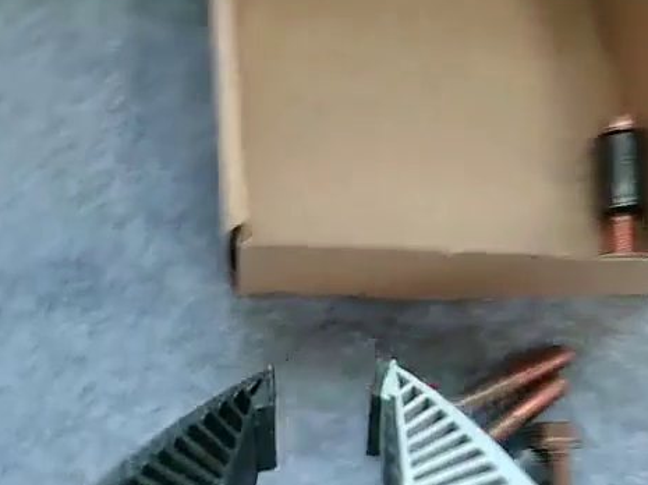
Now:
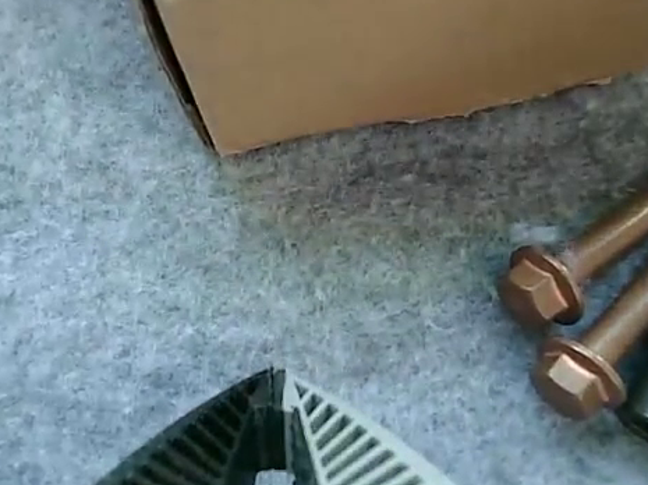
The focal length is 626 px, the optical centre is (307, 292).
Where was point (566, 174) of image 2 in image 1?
[453, 352]
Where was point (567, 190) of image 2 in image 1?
[452, 362]
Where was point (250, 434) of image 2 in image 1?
on the gripper
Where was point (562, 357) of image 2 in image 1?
hidden
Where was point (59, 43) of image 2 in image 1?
[144, 185]
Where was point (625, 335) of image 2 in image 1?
hidden
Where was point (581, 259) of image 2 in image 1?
hidden
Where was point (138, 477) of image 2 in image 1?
on the gripper
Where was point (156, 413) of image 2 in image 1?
hidden
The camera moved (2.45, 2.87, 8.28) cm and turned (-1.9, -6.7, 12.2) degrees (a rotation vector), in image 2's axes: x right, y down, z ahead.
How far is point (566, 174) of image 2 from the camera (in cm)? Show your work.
Match in image 1: (453, 352)
Lens distortion: small
With the camera's turn undone = (453, 352) rotated by (1.9, 6.7, -12.2) degrees = (539, 292)
Disparity in y = 292 - 174 = 118 px
Pixels from centre = 292 - 292 = 0 px
Depth = (focal length × move down - pixels from centre × move ahead) / disparity = (626 × 2.87 - 0 × 8.28) / 118 = (1796.62 - 0) / 118 = 1796.62 / 118 = 15.2 cm
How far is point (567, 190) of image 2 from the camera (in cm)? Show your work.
Match in image 1: (452, 362)
Lens distortion: small
With the camera's turn undone = (452, 362) rotated by (1.9, 6.7, -12.2) degrees = (541, 302)
Disparity in y = 302 - 190 = 112 px
Pixels from centre = 302 - 292 = 10 px
Depth = (focal length × move down - pixels from centre × move ahead) / disparity = (626 × 2.87 - 10 × 8.28) / 112 = (1796.62 - 82.8) / 112 = 1713.82 / 112 = 15.3 cm
